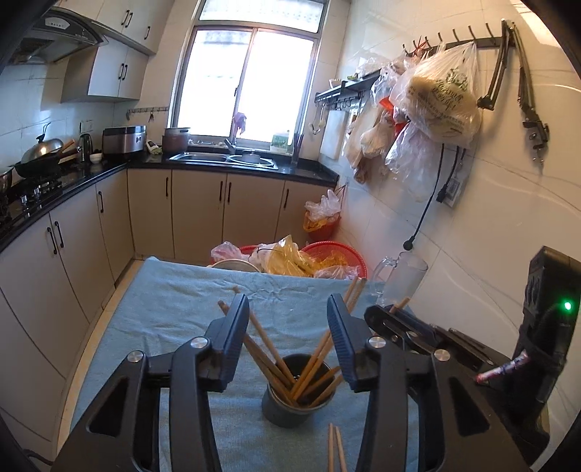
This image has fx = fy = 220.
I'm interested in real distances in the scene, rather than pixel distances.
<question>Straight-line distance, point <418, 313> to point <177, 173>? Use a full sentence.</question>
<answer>Going straight from point <418, 313> to point <177, 173> covers 144.0 cm.</answer>
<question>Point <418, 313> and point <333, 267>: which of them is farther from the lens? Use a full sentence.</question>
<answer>As for point <418, 313> and point <333, 267>, the farther away is point <333, 267>.</answer>
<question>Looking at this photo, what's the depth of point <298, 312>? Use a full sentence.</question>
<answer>The distance between the lens and point <298, 312> is 46.0 cm.</answer>
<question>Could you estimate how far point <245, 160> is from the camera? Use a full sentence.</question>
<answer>The camera is separated from point <245, 160> by 146.9 cm.</answer>
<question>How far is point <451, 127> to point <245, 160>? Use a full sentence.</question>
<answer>Going straight from point <451, 127> to point <245, 160> covers 132.1 cm.</answer>
